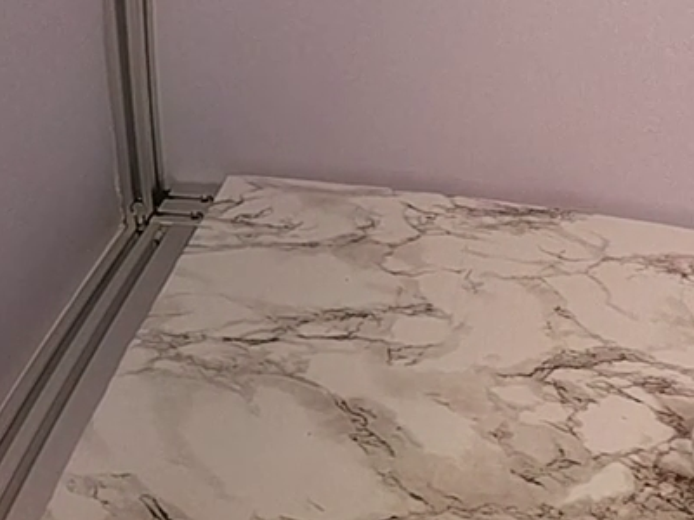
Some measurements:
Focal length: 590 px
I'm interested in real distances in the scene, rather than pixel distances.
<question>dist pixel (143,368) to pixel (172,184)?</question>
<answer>25.4cm</answer>
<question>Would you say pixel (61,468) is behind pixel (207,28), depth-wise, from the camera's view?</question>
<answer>nope</answer>
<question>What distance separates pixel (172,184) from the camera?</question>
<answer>50.4cm</answer>
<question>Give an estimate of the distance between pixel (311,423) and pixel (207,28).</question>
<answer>32.1cm</answer>
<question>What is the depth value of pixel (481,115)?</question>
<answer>45.6cm</answer>
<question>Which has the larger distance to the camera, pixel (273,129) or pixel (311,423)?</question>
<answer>pixel (273,129)</answer>
